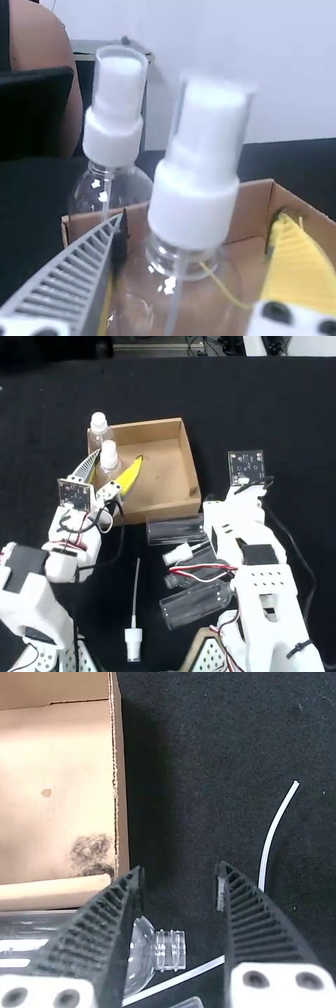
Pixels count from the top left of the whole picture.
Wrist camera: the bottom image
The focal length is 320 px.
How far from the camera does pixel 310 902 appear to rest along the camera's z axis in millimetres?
181

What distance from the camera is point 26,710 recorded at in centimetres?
23.0

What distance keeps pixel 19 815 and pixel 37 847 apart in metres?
0.026

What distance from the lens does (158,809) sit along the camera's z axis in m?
0.203

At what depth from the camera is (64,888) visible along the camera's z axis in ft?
0.462

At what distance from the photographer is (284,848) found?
7.53 inches

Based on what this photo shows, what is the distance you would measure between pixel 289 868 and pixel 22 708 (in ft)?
0.699

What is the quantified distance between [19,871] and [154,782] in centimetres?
9.9

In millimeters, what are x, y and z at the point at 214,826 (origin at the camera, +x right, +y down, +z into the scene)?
(29, -9, 198)

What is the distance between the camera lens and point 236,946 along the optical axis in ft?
0.306

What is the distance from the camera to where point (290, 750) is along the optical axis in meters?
0.212

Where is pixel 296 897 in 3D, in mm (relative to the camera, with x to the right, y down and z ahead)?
(74, 33, 182)

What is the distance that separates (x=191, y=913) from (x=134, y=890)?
0.227 feet

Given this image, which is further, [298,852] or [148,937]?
[298,852]

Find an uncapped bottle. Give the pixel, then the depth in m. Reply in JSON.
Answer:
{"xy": [158, 943], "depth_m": 0.154}

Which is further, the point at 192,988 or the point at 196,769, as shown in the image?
the point at 196,769

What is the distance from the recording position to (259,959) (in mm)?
87

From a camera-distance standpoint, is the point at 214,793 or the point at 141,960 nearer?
the point at 141,960
